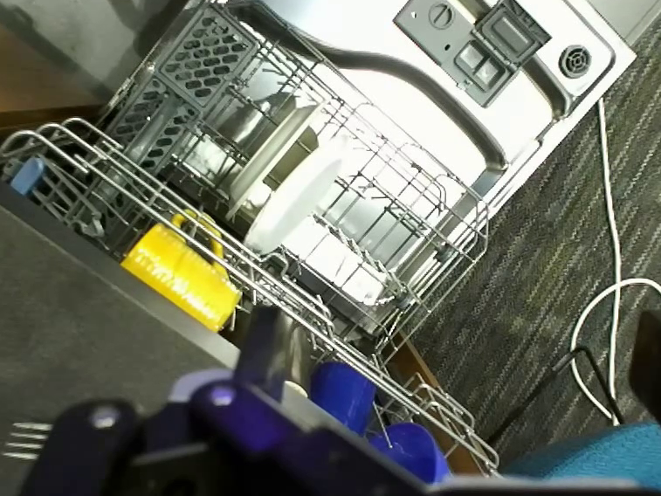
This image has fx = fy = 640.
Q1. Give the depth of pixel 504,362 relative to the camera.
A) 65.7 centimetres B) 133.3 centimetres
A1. B

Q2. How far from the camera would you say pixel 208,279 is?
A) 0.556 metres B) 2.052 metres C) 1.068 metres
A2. A

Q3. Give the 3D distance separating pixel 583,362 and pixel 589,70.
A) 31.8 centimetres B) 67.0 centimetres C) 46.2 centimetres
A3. B

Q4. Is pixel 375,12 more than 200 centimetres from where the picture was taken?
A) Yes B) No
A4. B

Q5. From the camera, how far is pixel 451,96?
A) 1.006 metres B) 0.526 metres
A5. A

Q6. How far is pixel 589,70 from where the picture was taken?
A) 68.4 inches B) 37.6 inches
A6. B

